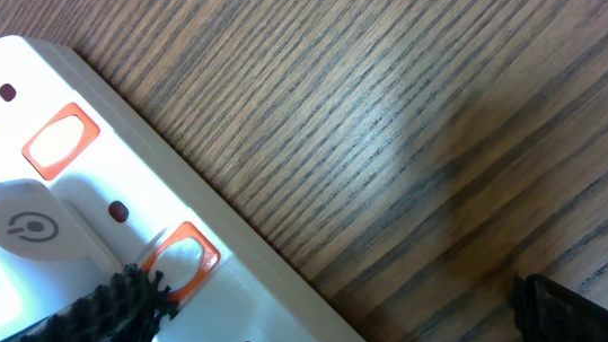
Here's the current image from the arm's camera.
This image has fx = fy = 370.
the socket @ column 94, row 176 forward distance from tips along the tool axis (centimeters) = 2.4
the orange switch @ column 184, row 264 side relative to gripper (left/right) = left
lateral gap from the jaws to the socket @ column 94, row 176 (centimeters; positive means right) = -7.5
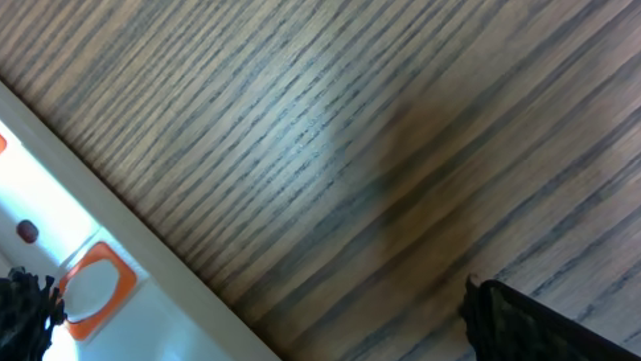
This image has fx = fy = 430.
the orange-framed switch @ column 93, row 284 forward distance from tips along the tool axis (centimeters) = 1.6
the orange-framed switch @ column 93, row 284 side relative to gripper (left/right) = left
